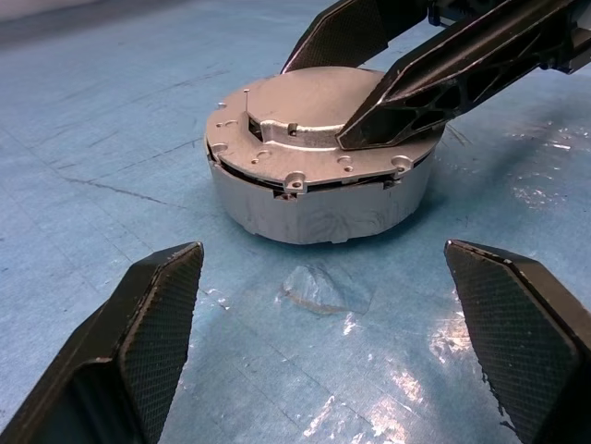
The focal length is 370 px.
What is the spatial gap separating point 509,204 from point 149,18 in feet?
1.565

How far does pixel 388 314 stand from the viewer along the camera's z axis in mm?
122

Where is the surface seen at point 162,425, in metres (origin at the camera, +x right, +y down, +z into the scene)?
(-0.027, 0.042, 0.075)

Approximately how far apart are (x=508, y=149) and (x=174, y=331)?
185 millimetres

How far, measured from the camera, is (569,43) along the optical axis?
11.0 centimetres

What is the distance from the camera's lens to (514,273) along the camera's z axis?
0.075 m

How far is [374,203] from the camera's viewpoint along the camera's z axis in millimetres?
129

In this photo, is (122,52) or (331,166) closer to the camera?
(331,166)

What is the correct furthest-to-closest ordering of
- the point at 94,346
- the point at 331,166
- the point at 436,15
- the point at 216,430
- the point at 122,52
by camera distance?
the point at 122,52
the point at 436,15
the point at 331,166
the point at 216,430
the point at 94,346

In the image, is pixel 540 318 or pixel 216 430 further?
pixel 216 430

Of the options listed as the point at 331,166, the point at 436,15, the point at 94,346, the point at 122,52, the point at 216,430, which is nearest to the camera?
the point at 94,346

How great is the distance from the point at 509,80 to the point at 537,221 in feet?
0.211

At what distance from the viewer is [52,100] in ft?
0.911

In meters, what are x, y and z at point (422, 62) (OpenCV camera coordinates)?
(0.038, -0.049, 0.110)

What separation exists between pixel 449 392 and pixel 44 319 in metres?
0.136

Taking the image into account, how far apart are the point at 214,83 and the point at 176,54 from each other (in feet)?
0.312

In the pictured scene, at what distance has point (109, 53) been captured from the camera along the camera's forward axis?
35.9 cm

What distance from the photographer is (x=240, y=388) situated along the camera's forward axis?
0.108m

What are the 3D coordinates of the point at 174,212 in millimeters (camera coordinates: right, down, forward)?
(-56, -6, 169)

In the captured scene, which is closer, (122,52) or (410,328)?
(410,328)

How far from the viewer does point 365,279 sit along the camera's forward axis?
13.3 cm

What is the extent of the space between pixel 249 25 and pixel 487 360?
41.5 centimetres

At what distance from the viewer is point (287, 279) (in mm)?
135
